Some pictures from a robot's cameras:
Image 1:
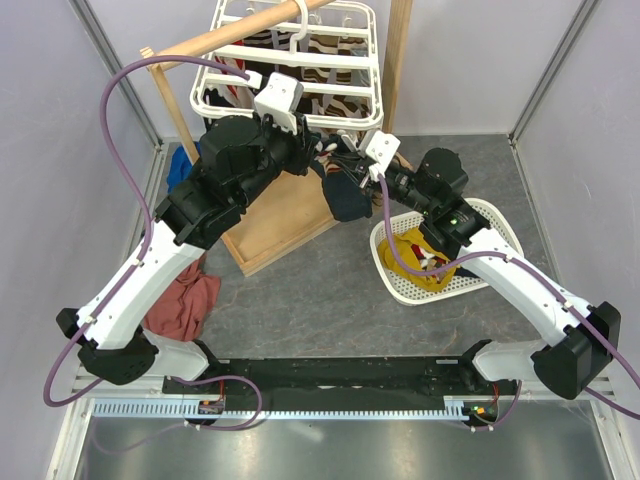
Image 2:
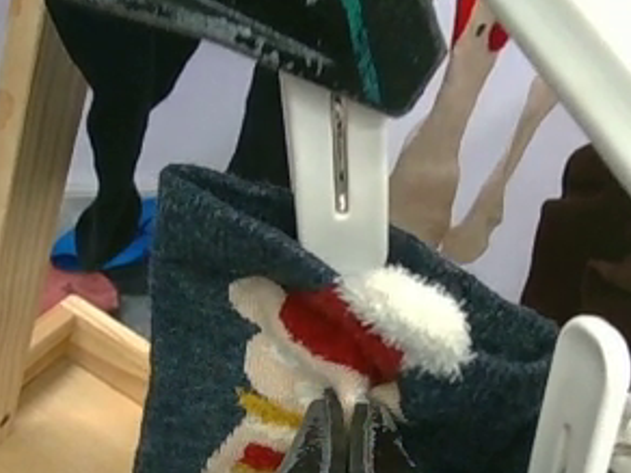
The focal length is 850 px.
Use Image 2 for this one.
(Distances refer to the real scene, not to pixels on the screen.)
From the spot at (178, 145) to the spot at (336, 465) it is 33 in.
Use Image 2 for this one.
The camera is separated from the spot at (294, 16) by 4 in.
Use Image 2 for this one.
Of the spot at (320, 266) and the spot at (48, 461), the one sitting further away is the spot at (48, 461).
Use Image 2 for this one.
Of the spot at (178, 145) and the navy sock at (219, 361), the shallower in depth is the navy sock at (219, 361).
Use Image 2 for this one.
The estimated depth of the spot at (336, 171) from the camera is 5 in.
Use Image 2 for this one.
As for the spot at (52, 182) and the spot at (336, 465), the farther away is the spot at (52, 182).
